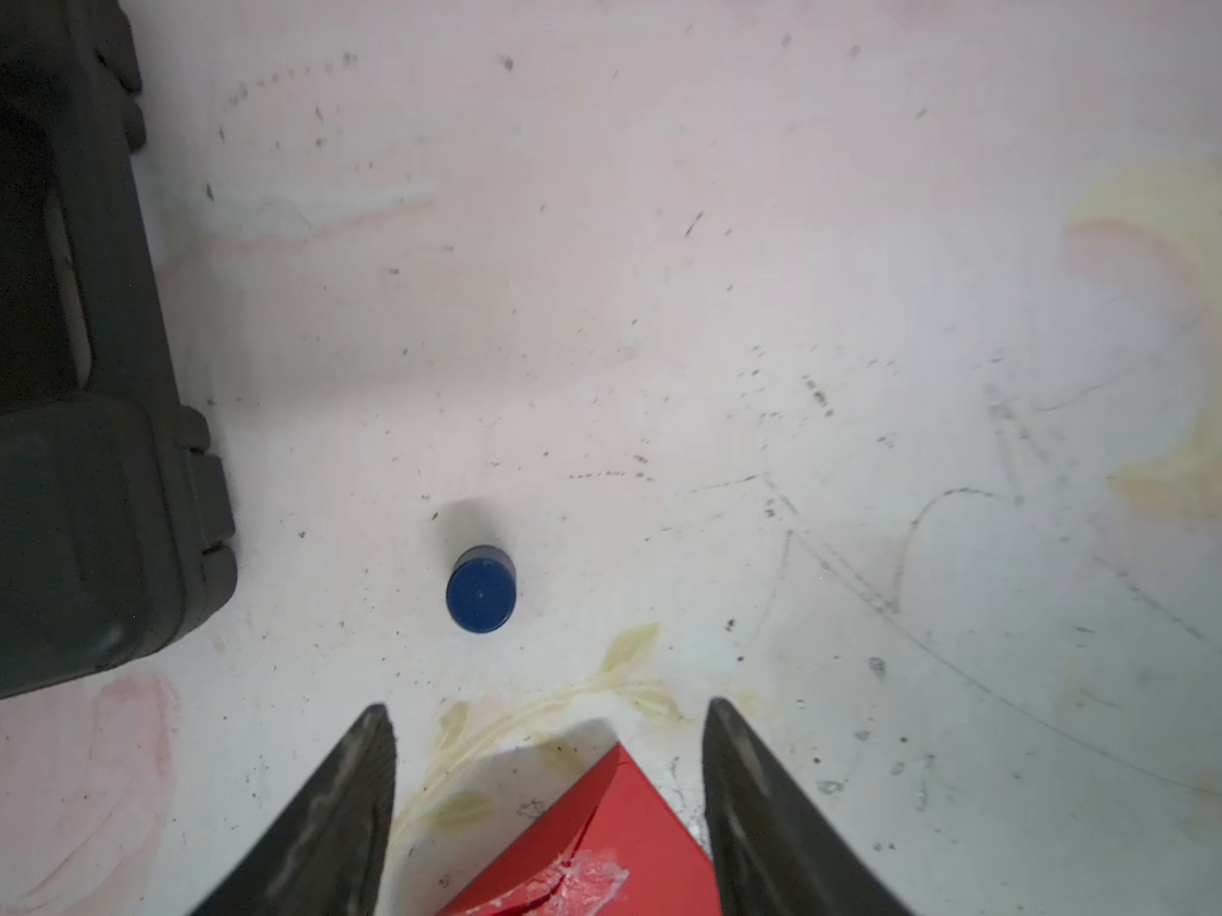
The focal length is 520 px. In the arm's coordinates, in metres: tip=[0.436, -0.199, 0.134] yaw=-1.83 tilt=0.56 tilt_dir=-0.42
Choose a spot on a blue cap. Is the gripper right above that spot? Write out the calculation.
Blue cap: at (482, 589)
Where the gripper would land: (520, 599)
Gap right in the picture ≈ -0.014 m
Gap up in the picture ≈ 0.008 m
Picture right, in the arm's axes = (cos(yaw), sin(yaw)) = (cos(-1.83), sin(-1.83)) = (-0.256, -0.967)
Picture up, in the arm's axes = (-sin(yaw), cos(yaw)) = (0.967, -0.256)
Move = gap right * picture right + gap up * picture up = -0.014 * (-0.256, -0.967) + 0.008 * (0.967, -0.256) = (0.011, 0.011) m
Target = tip + move = (0.436, -0.199) + (0.011, 0.011) = (0.447, -0.188) m
Distance to move = sqrt(0.011^2 + 0.011^2) = 0.016 m
Lined up (within 0.02 m)? 0.016 < 0.02, so yes
